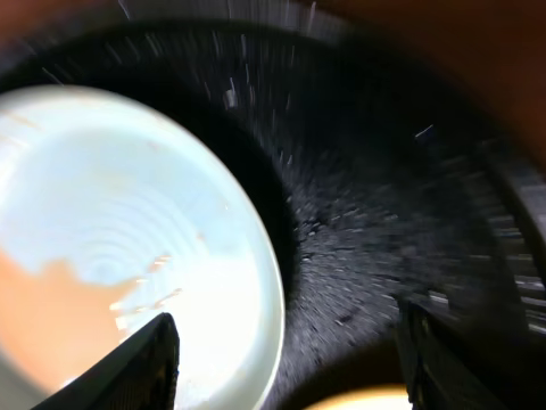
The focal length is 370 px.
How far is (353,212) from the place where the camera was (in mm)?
168

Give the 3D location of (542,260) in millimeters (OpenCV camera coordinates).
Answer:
(117, 24, 157)

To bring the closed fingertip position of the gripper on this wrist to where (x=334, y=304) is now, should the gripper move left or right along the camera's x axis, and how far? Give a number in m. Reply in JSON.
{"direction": "right", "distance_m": 0.028}

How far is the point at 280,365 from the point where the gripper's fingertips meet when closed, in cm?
10.2

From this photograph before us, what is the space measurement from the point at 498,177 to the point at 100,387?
0.16m

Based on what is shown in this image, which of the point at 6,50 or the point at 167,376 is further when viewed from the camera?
the point at 6,50

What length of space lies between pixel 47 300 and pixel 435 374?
0.20 m

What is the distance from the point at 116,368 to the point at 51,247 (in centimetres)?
15.8

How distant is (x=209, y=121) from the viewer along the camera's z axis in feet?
0.56

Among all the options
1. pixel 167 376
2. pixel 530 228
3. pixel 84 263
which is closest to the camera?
pixel 167 376

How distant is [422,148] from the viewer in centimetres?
15.8

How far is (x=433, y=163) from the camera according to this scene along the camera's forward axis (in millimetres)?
158

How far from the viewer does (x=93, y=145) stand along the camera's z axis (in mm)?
180

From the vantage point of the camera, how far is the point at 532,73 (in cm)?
14.8

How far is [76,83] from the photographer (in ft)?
0.59

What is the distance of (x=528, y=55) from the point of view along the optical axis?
0.15 metres

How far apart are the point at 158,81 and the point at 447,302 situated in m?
0.17

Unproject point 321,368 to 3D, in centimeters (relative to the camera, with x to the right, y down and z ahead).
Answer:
(2.4, 8.1, 18.2)

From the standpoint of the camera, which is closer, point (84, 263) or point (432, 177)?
point (432, 177)

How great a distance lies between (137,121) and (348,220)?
0.356ft

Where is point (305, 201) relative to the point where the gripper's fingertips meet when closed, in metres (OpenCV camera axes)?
(0.014, -0.036, 0.076)

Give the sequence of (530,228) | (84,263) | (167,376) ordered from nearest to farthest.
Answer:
(167,376) → (530,228) → (84,263)

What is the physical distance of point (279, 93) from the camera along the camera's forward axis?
6.48 inches

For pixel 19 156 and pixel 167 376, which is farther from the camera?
pixel 19 156

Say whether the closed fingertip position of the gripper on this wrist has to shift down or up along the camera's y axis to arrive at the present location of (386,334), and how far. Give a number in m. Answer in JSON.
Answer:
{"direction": "down", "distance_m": 0.027}

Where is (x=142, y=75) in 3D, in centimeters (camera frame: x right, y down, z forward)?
(-6.1, -6.1, 17.3)

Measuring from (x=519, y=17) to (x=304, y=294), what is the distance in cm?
14.8
